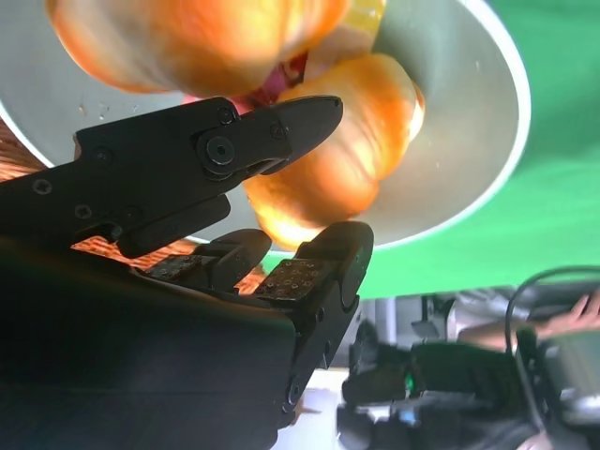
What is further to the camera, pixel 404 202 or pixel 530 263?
pixel 530 263

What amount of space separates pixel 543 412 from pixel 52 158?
32.2 centimetres

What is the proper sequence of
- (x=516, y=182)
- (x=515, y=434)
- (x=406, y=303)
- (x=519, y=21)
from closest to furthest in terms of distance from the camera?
1. (x=519, y=21)
2. (x=515, y=434)
3. (x=516, y=182)
4. (x=406, y=303)

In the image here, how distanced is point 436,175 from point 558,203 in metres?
0.23

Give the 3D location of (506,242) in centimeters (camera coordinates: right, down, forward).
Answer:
(24.4, 2.2, 43.7)

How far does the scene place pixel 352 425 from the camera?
10.19 inches

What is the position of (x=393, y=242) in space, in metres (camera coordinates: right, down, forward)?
(0.053, 0.011, 0.218)

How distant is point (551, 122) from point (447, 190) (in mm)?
120

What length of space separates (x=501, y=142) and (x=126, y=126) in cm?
14.4

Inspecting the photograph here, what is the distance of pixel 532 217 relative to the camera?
380 mm

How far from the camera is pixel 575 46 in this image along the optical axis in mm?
195

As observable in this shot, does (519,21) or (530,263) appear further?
(530,263)

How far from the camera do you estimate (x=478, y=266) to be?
51.5 cm

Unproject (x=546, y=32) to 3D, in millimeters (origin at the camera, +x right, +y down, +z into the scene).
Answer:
(126, -100, 188)

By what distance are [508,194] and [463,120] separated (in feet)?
0.65

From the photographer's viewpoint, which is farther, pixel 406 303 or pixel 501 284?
pixel 406 303

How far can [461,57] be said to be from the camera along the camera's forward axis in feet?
0.54

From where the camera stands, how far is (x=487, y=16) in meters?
0.10

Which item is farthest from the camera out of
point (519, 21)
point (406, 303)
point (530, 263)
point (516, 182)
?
point (406, 303)

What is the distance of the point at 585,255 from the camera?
0.46 metres

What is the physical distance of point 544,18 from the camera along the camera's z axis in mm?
181

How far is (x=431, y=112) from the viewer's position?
0.20 m

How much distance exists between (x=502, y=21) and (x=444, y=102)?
0.158 feet
